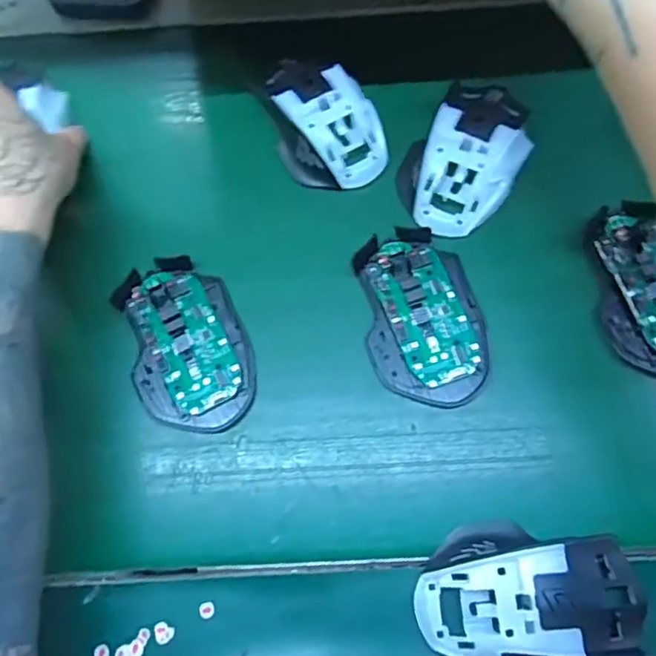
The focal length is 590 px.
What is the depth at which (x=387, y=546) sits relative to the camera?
0.346 meters

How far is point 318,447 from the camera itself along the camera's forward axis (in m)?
0.357

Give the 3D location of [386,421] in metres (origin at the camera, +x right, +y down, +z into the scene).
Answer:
(0.036, 0.057, 0.360)

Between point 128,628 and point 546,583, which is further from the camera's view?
point 128,628

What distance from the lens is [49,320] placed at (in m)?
0.399

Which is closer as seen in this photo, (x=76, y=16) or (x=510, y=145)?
(x=510, y=145)

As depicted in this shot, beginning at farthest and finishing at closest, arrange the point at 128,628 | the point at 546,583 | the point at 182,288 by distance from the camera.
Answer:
the point at 182,288, the point at 128,628, the point at 546,583

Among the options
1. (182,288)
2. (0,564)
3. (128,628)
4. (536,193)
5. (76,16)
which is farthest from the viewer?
(76,16)

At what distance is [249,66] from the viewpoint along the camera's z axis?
51.5cm

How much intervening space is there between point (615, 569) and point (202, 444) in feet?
0.795

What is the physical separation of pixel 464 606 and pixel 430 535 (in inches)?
1.71

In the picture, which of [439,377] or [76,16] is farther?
[76,16]

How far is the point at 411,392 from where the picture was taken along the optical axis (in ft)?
1.192

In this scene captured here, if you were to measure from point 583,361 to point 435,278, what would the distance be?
14.1 cm

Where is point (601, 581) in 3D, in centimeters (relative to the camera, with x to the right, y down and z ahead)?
(14.2, 13.1, 30.5)

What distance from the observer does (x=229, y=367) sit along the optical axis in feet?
1.208

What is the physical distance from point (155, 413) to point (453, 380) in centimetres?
18.6

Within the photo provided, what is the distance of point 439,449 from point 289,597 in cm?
12.1

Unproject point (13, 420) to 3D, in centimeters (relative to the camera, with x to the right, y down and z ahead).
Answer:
(-15.0, 4.4, 28.0)

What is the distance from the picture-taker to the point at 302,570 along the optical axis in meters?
0.337

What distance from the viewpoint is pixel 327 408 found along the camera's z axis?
36.4 centimetres

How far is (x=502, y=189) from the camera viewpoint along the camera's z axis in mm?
388

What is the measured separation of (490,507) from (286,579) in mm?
125
